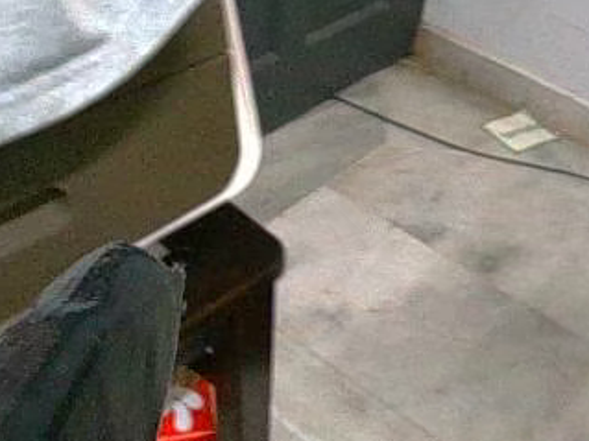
greater camera distance (the point at column 355, row 200, the point at column 261, row 248): the point at column 355, row 200
the point at column 218, row 122 distance from viewpoint: 42.7 cm
the point at column 366, row 154 distance to camera: 133.0 cm
the point at column 91, row 270 distance to camera: 8.6 cm
distance the point at column 224, row 397 to the point at column 261, row 248: 18.0 cm
depth at the point at column 144, row 213: 41.4 cm
range to the point at column 224, row 397: 67.4 cm
straight-line distance the point at column 355, row 200 to the point at column 91, row 270: 116.1 cm
